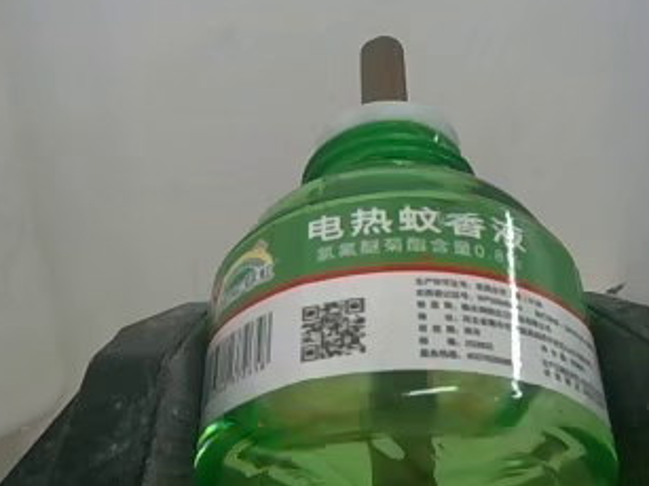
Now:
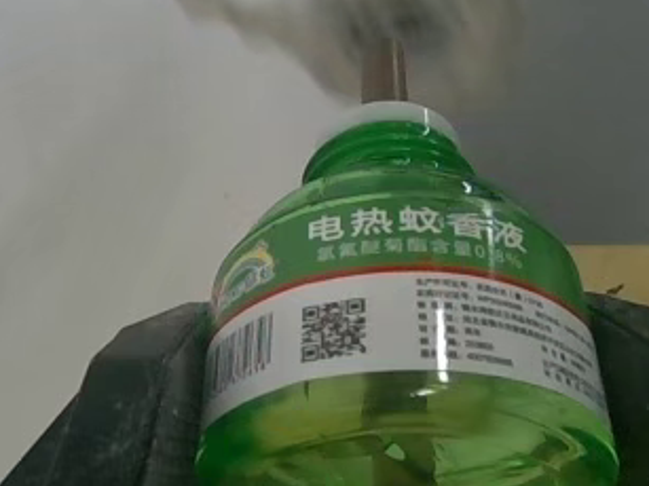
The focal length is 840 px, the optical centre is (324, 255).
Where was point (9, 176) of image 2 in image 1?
hidden
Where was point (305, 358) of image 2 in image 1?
moved
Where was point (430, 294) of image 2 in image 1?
moved
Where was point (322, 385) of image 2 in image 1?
moved
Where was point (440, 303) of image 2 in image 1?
moved
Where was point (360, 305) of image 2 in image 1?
moved
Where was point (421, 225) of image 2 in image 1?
moved
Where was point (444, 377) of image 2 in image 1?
moved
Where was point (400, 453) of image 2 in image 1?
on the gripper
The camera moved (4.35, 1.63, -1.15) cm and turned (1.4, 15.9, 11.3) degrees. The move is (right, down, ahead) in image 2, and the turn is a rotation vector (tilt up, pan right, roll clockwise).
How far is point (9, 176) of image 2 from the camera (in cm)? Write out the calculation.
Same point in image 1: hidden, so can't triangulate
Depth: about 39.3 cm
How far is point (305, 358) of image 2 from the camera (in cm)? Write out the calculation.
Same point in image 1: it moved, so can't triangulate
Depth: about 7.5 cm
